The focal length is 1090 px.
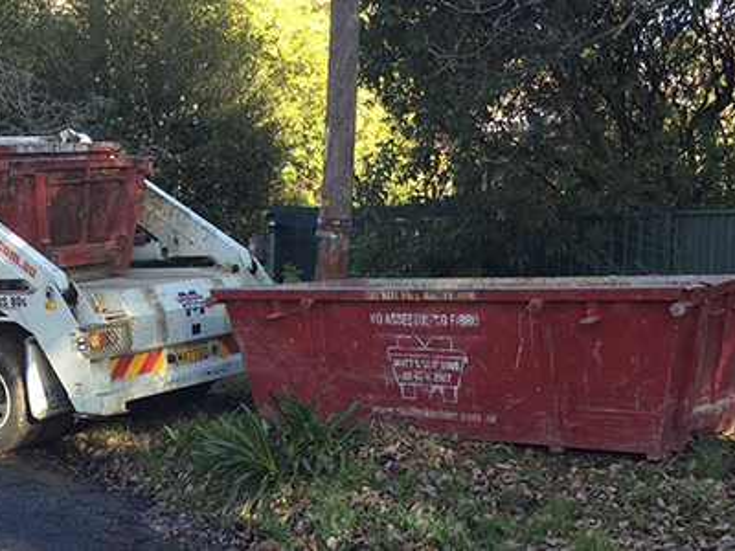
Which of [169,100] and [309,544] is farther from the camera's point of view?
[169,100]

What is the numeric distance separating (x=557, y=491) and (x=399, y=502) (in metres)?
0.88

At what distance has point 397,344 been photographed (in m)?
6.79

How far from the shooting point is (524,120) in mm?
12270

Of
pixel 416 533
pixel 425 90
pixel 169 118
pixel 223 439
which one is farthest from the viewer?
pixel 169 118

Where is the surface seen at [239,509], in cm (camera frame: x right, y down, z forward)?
(-74, 135, 625)

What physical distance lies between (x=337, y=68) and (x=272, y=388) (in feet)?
9.80

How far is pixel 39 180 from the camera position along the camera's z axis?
8.32 meters

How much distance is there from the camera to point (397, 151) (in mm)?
12897

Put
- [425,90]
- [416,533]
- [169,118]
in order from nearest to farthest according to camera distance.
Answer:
[416,533] → [425,90] → [169,118]

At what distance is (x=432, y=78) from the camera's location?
1165 centimetres

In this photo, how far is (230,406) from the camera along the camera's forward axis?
9396 mm

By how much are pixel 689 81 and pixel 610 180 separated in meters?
1.61

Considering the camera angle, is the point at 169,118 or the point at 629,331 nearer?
the point at 629,331

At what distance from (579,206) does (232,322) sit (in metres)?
5.84

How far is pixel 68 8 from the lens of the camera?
16.9 metres

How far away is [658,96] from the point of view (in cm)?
1244

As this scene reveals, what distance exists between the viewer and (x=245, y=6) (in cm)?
1992

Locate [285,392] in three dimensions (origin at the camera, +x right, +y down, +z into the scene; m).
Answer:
(-0.54, 0.77, 7.18)

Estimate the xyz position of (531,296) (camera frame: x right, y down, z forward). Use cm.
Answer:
(92, 12, 623)

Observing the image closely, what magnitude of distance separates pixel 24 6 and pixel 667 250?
10701mm

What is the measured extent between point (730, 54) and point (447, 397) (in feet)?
23.8

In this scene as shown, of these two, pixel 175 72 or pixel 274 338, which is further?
pixel 175 72
